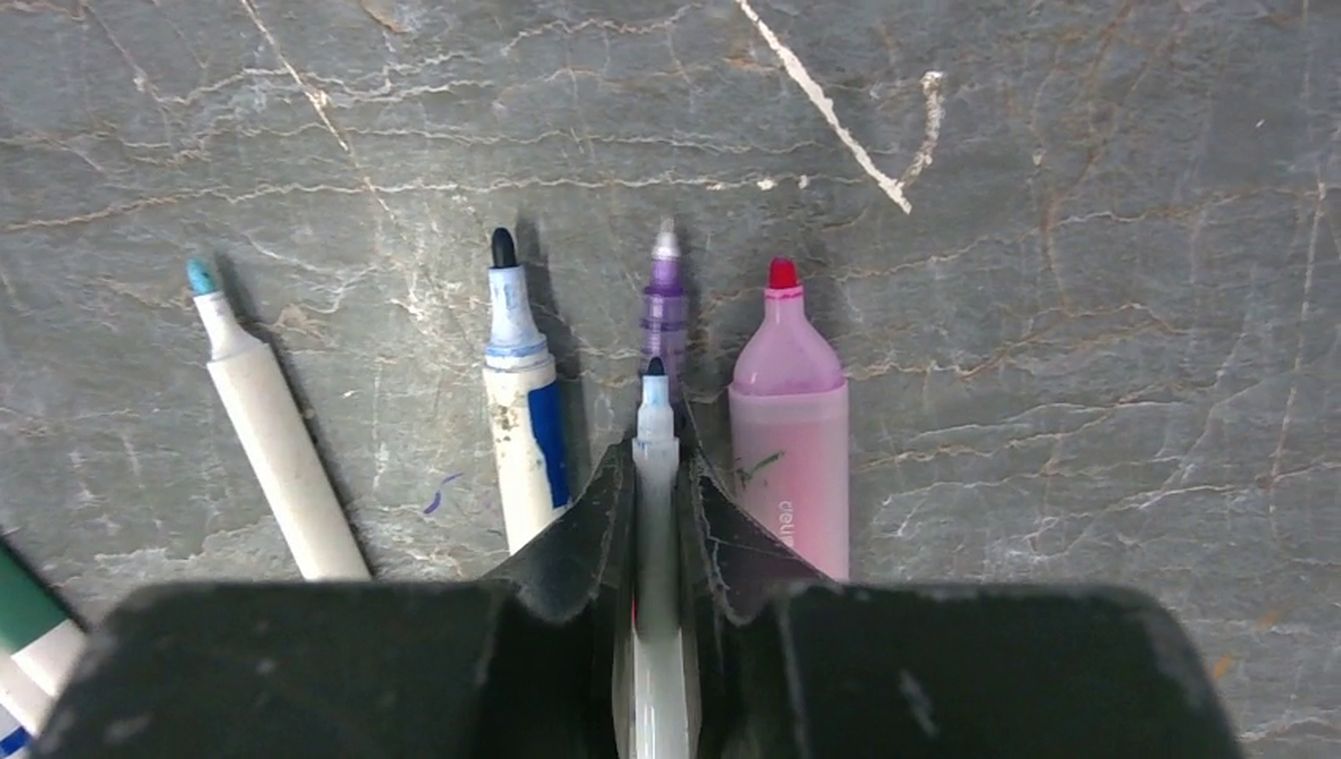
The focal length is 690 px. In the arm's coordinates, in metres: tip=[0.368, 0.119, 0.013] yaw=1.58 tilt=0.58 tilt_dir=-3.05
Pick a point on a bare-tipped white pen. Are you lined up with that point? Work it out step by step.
Bare-tipped white pen: at (653, 422)
Where the gripper would land: (659, 458)
Offset right in the image ≈ -0.001 m
Offset up in the image ≈ 0.013 m
Image right, in the arm's axes = (cos(yaw), sin(yaw)) = (cos(1.58), sin(1.58)) = (-0.009, 1.000)
Image up, in the arm's axes = (-sin(yaw), cos(yaw)) = (-1.000, -0.009)
Move = offset right * image right + offset up * image up = -0.001 * (-0.009, 1.000) + 0.013 * (-1.000, -0.009) = (-0.013, -0.001) m
Target = tip + move = (0.368, 0.119) + (-0.013, -0.001) = (0.355, 0.118) m
Distance to move = sqrt((-0.013)^2 + (-0.001)^2) = 0.013 m
Lined up (within 0.02 m)? 0.013 < 0.02, so yes
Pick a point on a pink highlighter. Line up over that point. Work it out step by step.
Pink highlighter: at (786, 435)
Where the gripper would land: (659, 458)
Offset right in the image ≈ 0.026 m
Offset up in the image ≈ 0.009 m
Image right, in the arm's axes = (cos(yaw), sin(yaw)) = (cos(1.58), sin(1.58)) = (-0.009, 1.000)
Image up, in the arm's axes = (-sin(yaw), cos(yaw)) = (-1.000, -0.009)
Move = offset right * image right + offset up * image up = 0.026 * (-0.009, 1.000) + 0.009 * (-1.000, -0.009) = (-0.009, 0.026) m
Target = tip + move = (0.368, 0.119) + (-0.009, 0.026) = (0.359, 0.145) m
Distance to move = sqrt((-0.009)^2 + 0.026^2) = 0.028 m
Lined up to begin with (within 0.02 m)? 0.028 >= 0.02, so no
